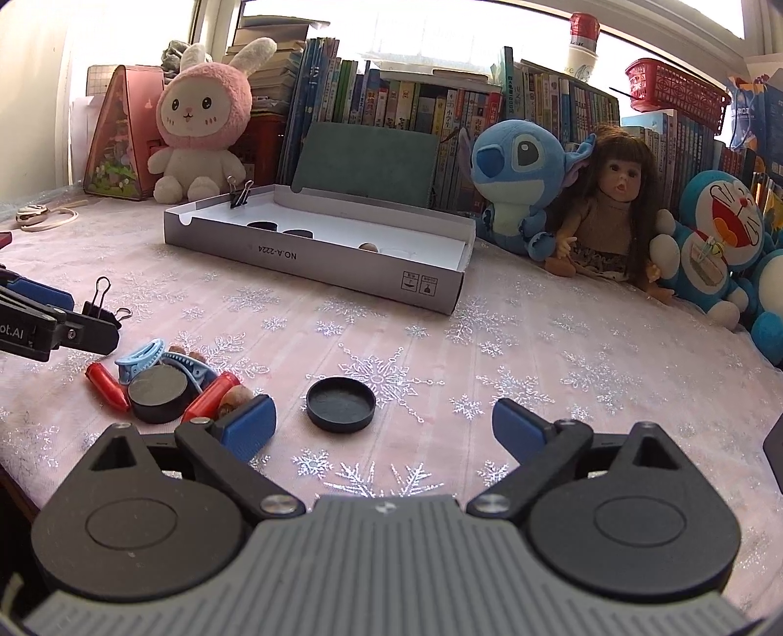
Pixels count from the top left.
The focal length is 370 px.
- Identify the one closer to the camera: the shallow white box tray or the black disc at <341, 405>. Format: JSON
- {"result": "black disc"}
- Tell me the width of the black disc at <341, 405> in the real world. (in centimeters) Round it. Format: JSON
- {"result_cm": 3}
- Depth estimate for the doll at <602, 217>, please. (in centimeters) Round it. Format: JSON
- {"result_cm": 43}
